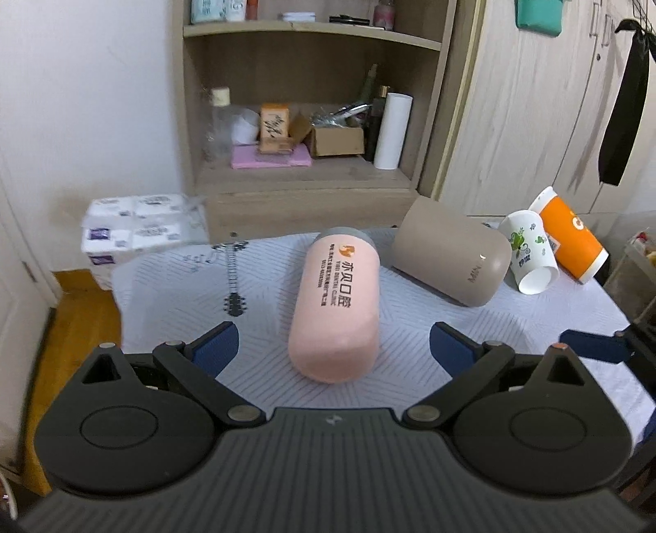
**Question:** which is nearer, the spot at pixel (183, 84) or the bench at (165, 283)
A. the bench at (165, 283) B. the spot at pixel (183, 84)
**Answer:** A

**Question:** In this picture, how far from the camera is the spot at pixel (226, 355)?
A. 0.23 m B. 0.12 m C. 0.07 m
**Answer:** B

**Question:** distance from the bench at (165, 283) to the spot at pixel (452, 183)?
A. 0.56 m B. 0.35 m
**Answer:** A

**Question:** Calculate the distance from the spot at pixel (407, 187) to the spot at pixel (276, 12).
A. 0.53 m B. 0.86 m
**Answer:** A

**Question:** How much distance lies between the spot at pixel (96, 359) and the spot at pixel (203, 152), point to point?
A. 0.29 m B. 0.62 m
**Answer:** B

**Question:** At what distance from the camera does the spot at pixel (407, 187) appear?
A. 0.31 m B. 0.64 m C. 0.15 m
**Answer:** B

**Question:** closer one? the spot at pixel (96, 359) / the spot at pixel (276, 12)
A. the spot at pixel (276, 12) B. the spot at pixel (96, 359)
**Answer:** B

